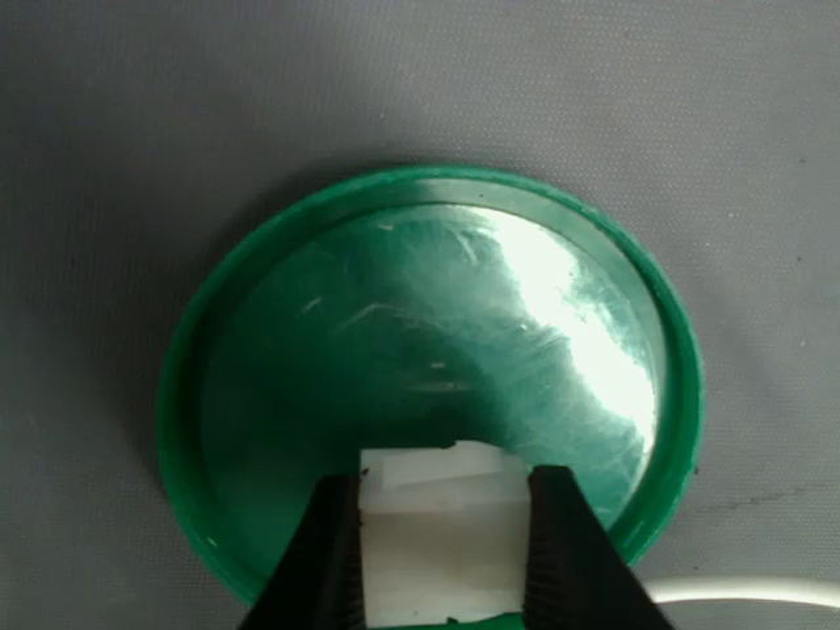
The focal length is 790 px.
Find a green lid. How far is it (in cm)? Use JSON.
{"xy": [424, 305], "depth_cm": 12.9}
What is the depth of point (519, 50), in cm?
11.8
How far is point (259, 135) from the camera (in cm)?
12.0
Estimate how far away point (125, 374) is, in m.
0.132
